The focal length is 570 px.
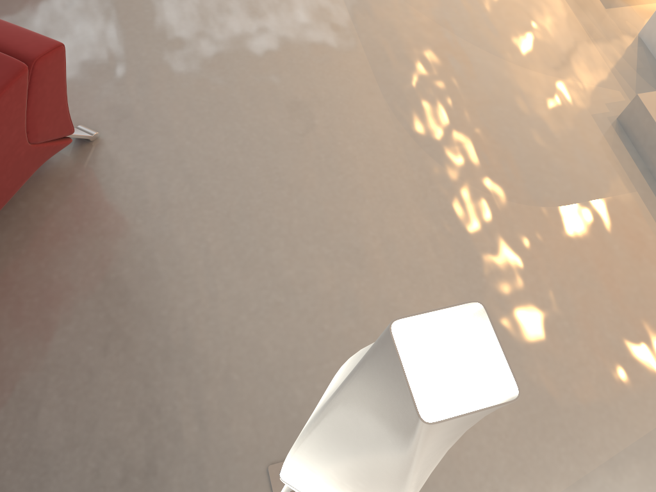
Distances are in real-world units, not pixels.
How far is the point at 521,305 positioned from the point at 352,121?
1.27m

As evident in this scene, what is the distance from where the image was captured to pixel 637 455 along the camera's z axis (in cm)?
235

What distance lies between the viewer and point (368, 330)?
8.11 ft

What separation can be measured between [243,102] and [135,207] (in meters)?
0.81

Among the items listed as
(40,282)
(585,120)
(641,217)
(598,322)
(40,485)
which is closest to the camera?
(40,485)

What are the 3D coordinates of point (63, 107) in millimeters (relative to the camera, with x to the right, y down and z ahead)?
(-1110, -582, 2386)

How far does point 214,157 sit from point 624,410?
7.18 feet

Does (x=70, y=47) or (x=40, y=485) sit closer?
(x=40, y=485)

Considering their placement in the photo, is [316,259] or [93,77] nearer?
[316,259]

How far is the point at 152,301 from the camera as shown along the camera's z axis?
7.97 feet

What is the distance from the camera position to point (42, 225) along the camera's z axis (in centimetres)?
254

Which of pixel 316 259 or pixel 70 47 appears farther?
pixel 70 47

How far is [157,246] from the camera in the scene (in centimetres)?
255

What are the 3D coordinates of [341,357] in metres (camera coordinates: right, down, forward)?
(0.06, 0.47, 2.40)

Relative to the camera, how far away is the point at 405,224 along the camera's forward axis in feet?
9.00

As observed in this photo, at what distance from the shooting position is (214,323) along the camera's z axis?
2.41 metres

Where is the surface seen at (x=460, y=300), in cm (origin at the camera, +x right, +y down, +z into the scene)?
(61, 25, 259)

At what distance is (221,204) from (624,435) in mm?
2031

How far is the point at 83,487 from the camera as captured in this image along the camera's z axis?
207 centimetres

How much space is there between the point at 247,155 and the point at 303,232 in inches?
20.2

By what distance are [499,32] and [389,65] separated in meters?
0.78

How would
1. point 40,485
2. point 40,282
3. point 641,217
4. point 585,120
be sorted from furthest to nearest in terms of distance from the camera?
point 585,120
point 641,217
point 40,282
point 40,485

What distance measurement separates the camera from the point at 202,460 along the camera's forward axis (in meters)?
2.16
